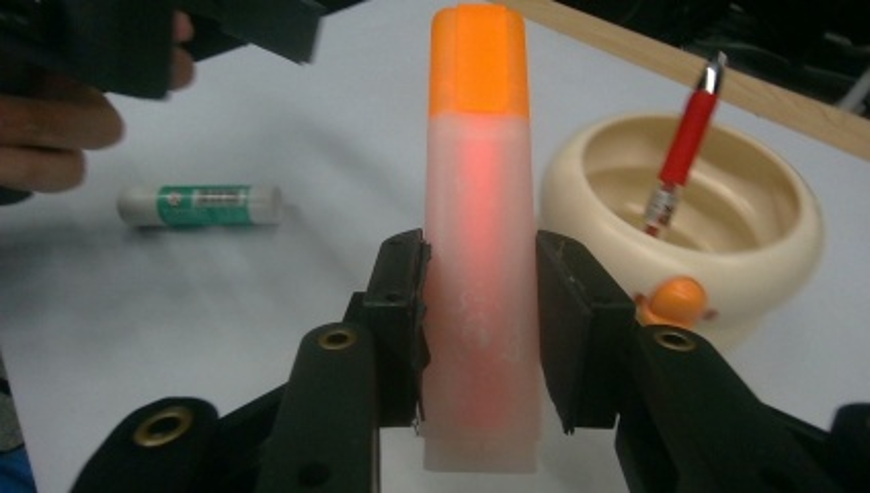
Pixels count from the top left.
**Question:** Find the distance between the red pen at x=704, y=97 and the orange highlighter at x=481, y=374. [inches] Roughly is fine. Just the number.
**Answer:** 6

